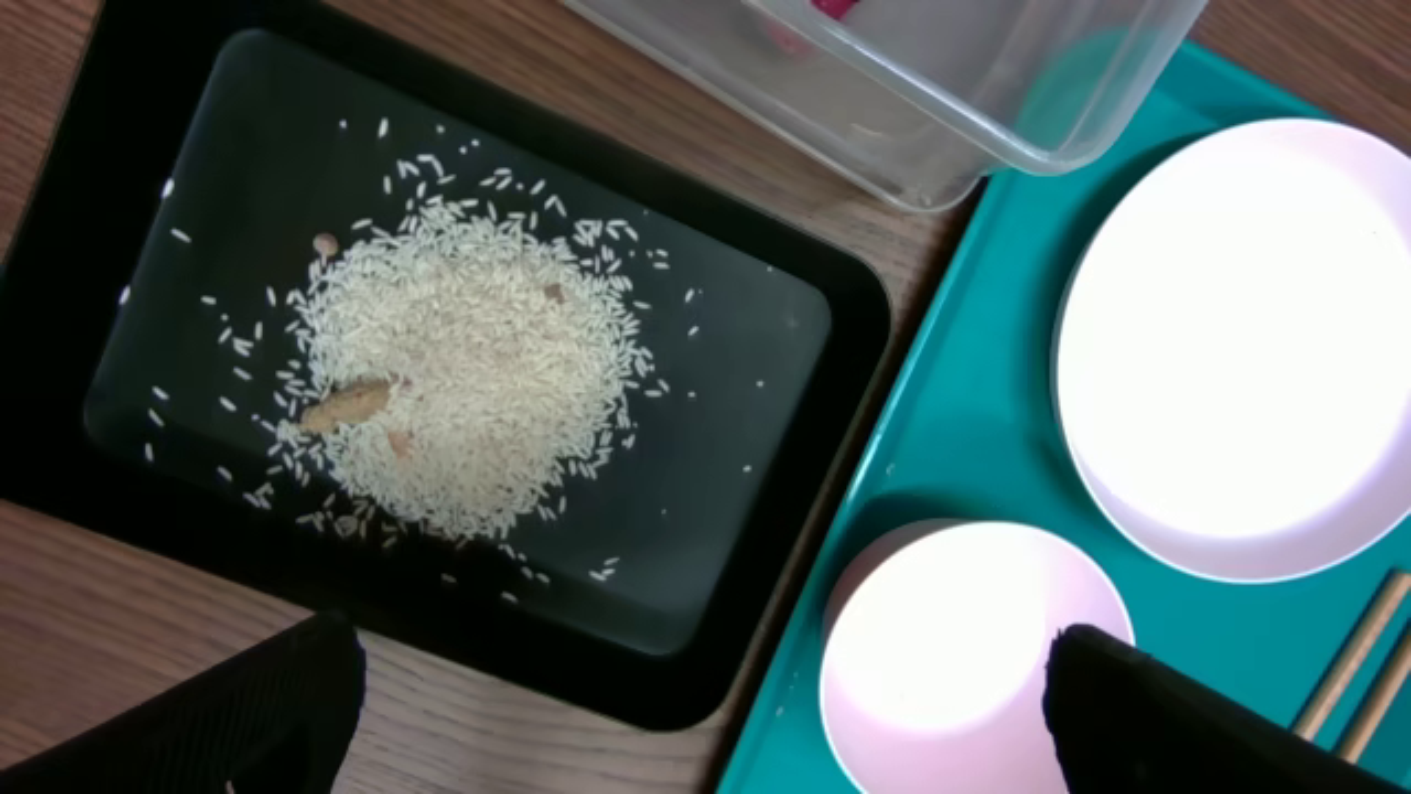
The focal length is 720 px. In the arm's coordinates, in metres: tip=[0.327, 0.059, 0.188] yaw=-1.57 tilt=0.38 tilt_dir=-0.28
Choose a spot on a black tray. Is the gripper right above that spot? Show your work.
Black tray: pixel (629, 647)
Going straight down, the gripper lands at: (649, 441)
Offset right in the picture ≈ -0.007 m
Offset up in the picture ≈ -0.086 m
Picture right, in the arm's axes = (cos(yaw), sin(yaw)) = (cos(-1.57), sin(-1.57)) = (0.001, -1.000)
Picture up, in the arm's axes = (-sin(yaw), cos(yaw)) = (1.000, 0.001)
Move = offset right × picture right + offset up × picture up = -0.007 × (0.001, -1.000) + (-0.086) × (1.000, 0.001) = (-0.086, 0.007) m
Goal = tip + move = (0.327, 0.059) + (-0.086, 0.007) = (0.241, 0.066) m
Distance to move = √((-0.086)² + 0.007²) = 0.086 m
Lined up (within 0.02 m)? 0.086 ≥ 0.02, so no
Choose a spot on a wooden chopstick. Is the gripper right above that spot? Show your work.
Wooden chopstick: pixel (1339, 682)
Going straight down, the gripper lands at: (649, 441)
Offset right in the picture ≈ 0.315 m
Offset up in the picture ≈ -0.111 m
Picture right, in the arm's axes = (cos(yaw), sin(yaw)) = (cos(-1.57), sin(-1.57)) = (0.001, -1.000)
Picture up, in the arm's axes = (-sin(yaw), cos(yaw)) = (1.000, 0.001)
Move = offset right × picture right + offset up × picture up = 0.315 × (0.001, -1.000) + (-0.111) × (1.000, 0.001) = (-0.111, -0.315) m
Goal = tip + move = (0.327, 0.059) + (-0.111, -0.315) = (0.216, -0.256) m
Distance to move = √((-0.111)² + (-0.315)²) = 0.334 m
Lined up (within 0.02 m)? 0.334 ≥ 0.02, so no
